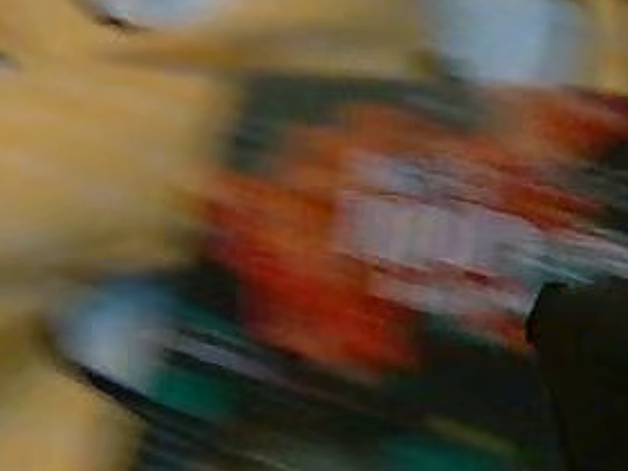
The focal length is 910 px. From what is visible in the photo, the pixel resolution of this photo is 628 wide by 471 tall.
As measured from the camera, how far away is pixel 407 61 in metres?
0.32

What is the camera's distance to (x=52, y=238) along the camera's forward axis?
10.06 inches

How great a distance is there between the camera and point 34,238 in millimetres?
253

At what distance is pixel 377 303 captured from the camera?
24.6 centimetres

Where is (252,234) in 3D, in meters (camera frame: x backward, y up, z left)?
(-0.263, 0.000, 0.018)

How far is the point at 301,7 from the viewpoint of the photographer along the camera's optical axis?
31.4 cm

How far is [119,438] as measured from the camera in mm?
236

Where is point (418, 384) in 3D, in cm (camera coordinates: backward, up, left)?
(-23.0, -3.6, -2.5)

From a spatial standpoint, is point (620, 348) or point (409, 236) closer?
point (620, 348)

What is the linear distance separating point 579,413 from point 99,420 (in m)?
0.17

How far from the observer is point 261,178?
276 millimetres

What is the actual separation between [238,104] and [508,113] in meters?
0.08

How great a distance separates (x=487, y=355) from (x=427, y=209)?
5.0 cm

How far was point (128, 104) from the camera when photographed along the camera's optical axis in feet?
0.94

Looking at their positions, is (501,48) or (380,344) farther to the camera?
(501,48)

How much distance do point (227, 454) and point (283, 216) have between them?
0.07 metres

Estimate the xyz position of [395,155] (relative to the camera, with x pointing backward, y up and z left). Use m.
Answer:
(-0.280, 0.024, -0.024)

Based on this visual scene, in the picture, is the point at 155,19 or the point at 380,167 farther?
the point at 155,19

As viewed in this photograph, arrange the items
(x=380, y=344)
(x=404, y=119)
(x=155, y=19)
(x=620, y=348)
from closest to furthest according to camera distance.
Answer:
(x=620, y=348)
(x=380, y=344)
(x=404, y=119)
(x=155, y=19)

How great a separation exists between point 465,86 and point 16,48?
0.17 meters

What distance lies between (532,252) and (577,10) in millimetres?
142

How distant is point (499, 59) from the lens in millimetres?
338

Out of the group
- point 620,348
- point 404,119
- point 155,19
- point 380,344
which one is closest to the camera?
point 620,348
